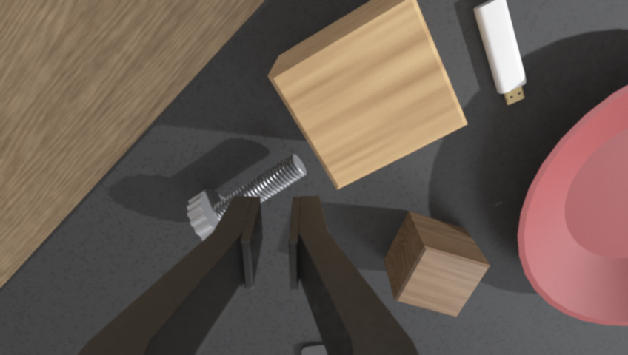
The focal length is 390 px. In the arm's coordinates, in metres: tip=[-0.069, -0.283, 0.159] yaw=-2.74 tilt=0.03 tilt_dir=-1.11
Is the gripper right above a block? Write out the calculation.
Block: pixel (368, 89)
Going straight down, the gripper lands at: (291, 131)
Gap right in the image ≈ 0.029 m
Gap up in the image ≈ 0.031 m
Image right, in the arm's axes = (cos(yaw), sin(yaw)) = (cos(-2.74), sin(-2.74)) = (-0.920, -0.391)
Image up, in the arm's axes = (-sin(yaw), cos(yaw)) = (0.391, -0.920)
Move = gap right * image right + gap up * image up = 0.029 * (-0.920, -0.391) + 0.031 * (0.391, -0.920) = (-0.015, -0.040) m
Goal = tip + move = (-0.069, -0.283) + (-0.015, -0.040) = (-0.084, -0.323) m
Length of the move = sqrt((-0.015)^2 + (-0.040)^2) = 0.043 m
Lined up (within 0.02 m)? 0.043 >= 0.02, so no
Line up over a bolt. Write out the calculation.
Bolt: pixel (262, 186)
Going straight down, the gripper lands at: (291, 131)
Gap right in the image ≈ -0.013 m
Gap up in the image ≈ -0.021 m
Image right, in the arm's axes = (cos(yaw), sin(yaw)) = (cos(-2.74), sin(-2.74)) = (-0.920, -0.391)
Image up, in the arm's axes = (-sin(yaw), cos(yaw)) = (0.391, -0.920)
Move = gap right * image right + gap up * image up = -0.013 * (-0.920, -0.391) + (-0.021) * (0.391, -0.920) = (0.004, 0.024) m
Goal = tip + move = (-0.069, -0.283) + (0.004, 0.024) = (-0.065, -0.259) m
Length of the move = sqrt(0.004^2 + 0.024^2) = 0.024 m
Lined up already (within 0.02 m)? 0.024 >= 0.02, so no
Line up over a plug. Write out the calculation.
Plug: pixel (501, 49)
Going straight down, the gripper lands at: (291, 131)
Gap right in the image ≈ 0.092 m
Gap up in the image ≈ 0.039 m
Image right, in the arm's axes = (cos(yaw), sin(yaw)) = (cos(-2.74), sin(-2.74)) = (-0.920, -0.391)
Image up, in the arm's axes = (-sin(yaw), cos(yaw)) = (0.391, -0.920)
Move = gap right * image right + gap up * image up = 0.092 * (-0.920, -0.391) + 0.039 * (0.391, -0.920) = (-0.069, -0.072) m
Goal = tip + move = (-0.069, -0.283) + (-0.069, -0.072) = (-0.138, -0.355) m
Length of the move = sqrt((-0.069)^2 + (-0.072)^2) = 0.100 m
Lined up already (within 0.02 m)? 0.100 >= 0.02, so no
